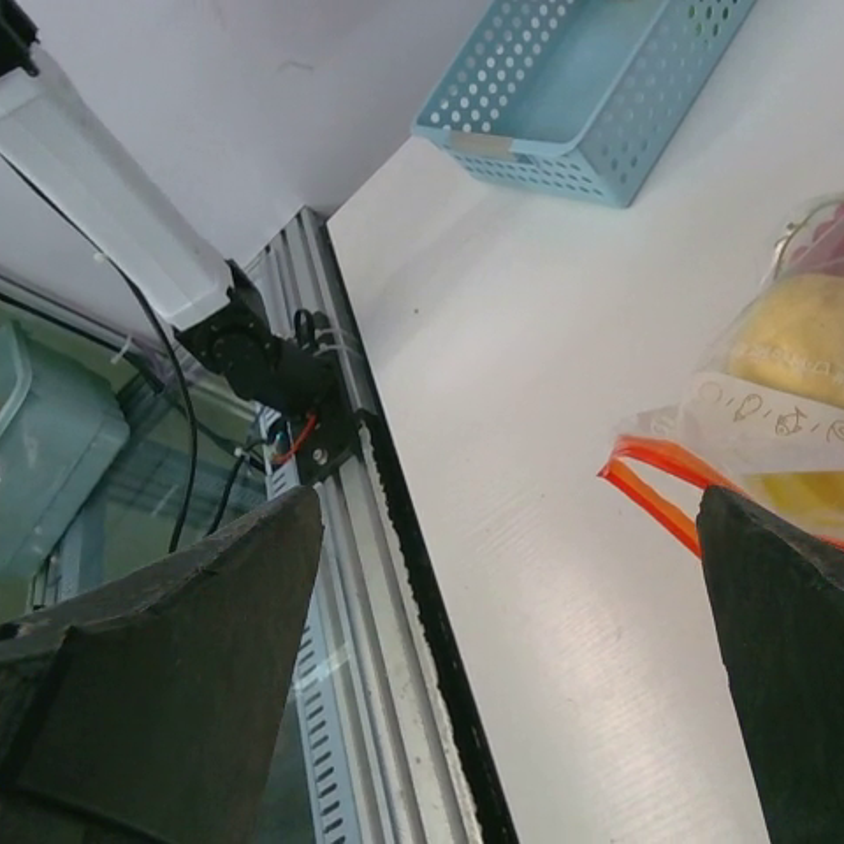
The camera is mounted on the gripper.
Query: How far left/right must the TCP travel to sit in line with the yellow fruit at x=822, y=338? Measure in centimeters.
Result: Estimate: 12.4 cm to the right.
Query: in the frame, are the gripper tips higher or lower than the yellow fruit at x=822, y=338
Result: The gripper tips are lower in the frame.
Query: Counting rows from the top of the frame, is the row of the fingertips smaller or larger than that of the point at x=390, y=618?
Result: The row number is smaller for the fingertips.
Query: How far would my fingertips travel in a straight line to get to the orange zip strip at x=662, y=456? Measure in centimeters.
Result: Approximately 11.0 cm.
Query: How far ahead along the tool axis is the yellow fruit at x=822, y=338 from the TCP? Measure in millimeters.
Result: 115 mm in the pointing direction.
